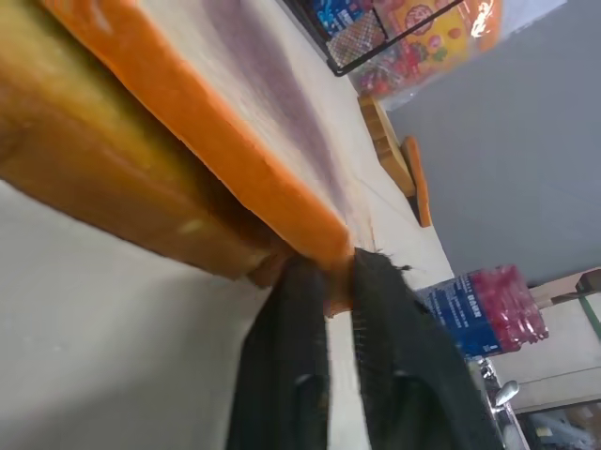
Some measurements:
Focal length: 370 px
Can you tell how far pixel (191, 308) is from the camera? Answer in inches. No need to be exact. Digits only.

4

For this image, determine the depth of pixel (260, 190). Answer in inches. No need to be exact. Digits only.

3

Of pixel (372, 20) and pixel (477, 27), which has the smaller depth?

pixel (372, 20)

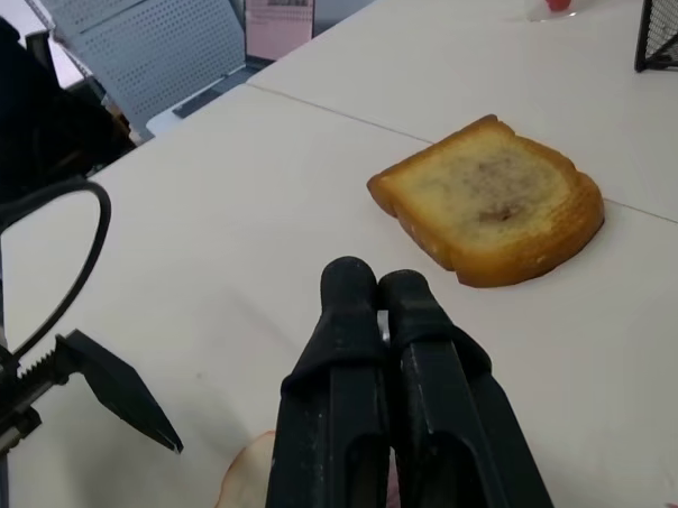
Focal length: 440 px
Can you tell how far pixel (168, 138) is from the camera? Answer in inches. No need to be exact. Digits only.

23

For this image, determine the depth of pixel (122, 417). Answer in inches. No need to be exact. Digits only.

7

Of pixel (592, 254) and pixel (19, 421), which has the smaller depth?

pixel (19, 421)

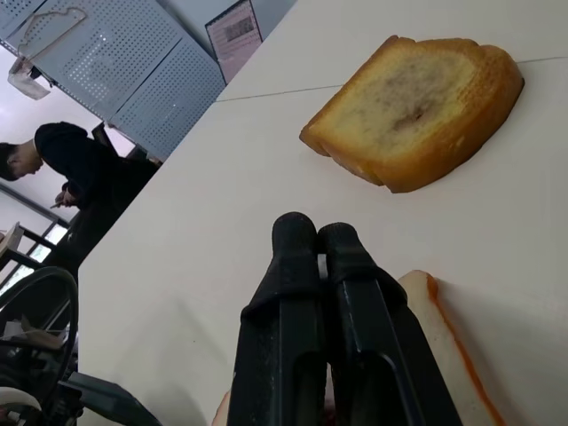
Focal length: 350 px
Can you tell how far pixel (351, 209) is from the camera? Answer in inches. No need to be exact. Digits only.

9

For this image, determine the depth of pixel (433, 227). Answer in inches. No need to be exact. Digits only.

7

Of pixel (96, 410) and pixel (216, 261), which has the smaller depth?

pixel (96, 410)

